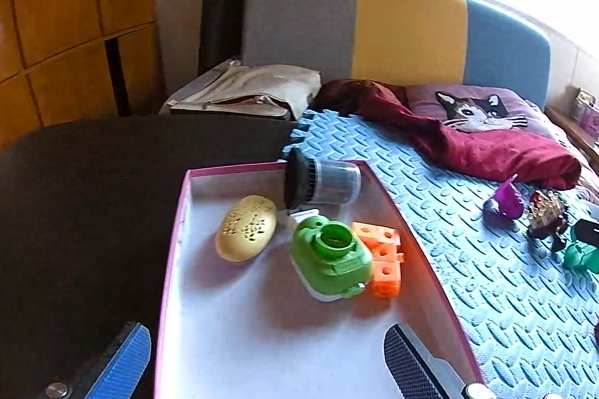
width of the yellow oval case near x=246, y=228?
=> about 4.2cm
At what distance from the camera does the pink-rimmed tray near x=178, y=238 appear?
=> about 24.2cm
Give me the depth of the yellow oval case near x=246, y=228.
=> about 24.1cm
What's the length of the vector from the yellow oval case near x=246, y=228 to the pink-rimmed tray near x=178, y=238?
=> about 5.6cm
